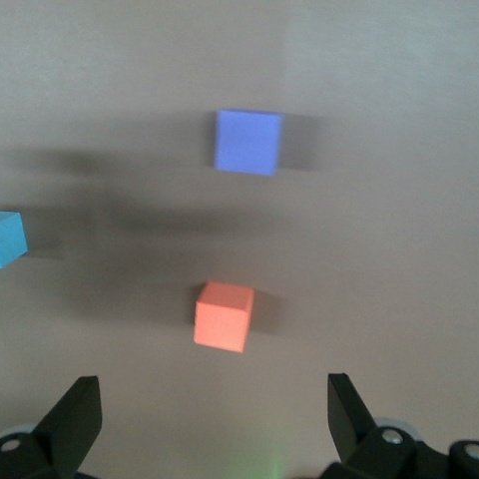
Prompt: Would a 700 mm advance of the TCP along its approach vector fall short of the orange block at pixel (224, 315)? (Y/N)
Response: N

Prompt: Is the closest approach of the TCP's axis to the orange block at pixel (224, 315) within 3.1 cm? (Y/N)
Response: N

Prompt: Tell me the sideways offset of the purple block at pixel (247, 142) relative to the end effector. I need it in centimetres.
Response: My estimate is 2.1 cm right.

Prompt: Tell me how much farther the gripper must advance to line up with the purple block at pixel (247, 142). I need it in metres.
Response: Still 0.240 m.

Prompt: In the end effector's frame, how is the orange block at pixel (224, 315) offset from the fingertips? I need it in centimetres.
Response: You'd move 0.6 cm left, 6.8 cm down and 30.5 cm forward.

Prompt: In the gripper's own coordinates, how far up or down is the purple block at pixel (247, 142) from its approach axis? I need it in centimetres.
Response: The up/down move of the end effector in its own frame that lines it up with the purple block at pixel (247, 142) is 13.2 cm up.

